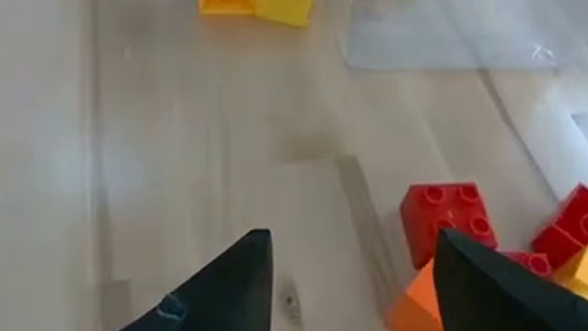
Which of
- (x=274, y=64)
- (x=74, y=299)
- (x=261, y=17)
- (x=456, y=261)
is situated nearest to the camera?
(x=456, y=261)

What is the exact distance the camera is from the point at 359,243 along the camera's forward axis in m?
0.23

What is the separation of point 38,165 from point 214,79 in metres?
0.09

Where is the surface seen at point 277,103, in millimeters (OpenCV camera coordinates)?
(-8, -32, 275)

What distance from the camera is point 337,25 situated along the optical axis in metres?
0.32

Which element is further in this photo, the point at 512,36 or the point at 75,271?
the point at 512,36

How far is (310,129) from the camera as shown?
0.875ft

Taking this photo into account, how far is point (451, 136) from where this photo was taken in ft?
0.90

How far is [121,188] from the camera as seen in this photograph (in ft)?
0.77

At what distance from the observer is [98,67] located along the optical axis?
275 millimetres

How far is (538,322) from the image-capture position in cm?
6.7

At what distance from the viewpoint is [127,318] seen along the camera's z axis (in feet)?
0.67

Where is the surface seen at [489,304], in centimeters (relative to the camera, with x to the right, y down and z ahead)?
(3.0, 2.1, 8.0)

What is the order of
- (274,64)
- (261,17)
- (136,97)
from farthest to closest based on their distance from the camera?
1. (261,17)
2. (274,64)
3. (136,97)

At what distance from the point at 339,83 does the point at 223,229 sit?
0.352ft

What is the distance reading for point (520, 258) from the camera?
0.696 feet

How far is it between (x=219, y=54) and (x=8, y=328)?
6.50 inches

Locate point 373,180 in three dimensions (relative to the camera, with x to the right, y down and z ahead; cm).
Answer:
(3.8, 0.7, 25.3)

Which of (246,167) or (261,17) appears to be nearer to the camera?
(246,167)

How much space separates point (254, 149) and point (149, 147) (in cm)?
4.9

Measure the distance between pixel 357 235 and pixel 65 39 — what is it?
0.605 ft

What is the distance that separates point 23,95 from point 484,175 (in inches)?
9.02

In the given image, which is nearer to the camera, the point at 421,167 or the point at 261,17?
the point at 421,167
